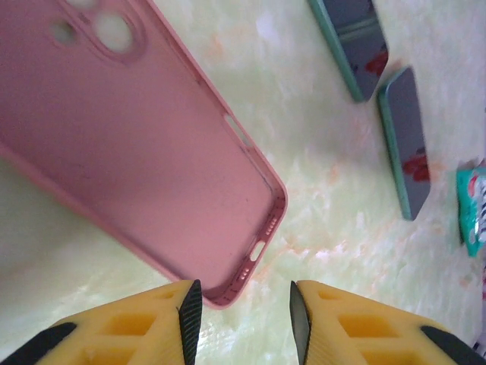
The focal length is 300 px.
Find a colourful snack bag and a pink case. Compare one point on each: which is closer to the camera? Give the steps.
Colourful snack bag: at (471, 180), depth ~ 44.1 cm
Pink case: at (125, 134), depth ~ 11.7 cm
Comparison: 11.7 < 44.1
Closer to the camera: pink case
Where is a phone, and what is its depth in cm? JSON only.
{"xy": [399, 104], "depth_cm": 27.1}
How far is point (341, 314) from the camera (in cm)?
6.8
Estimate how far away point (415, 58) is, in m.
0.33
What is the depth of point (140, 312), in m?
0.07
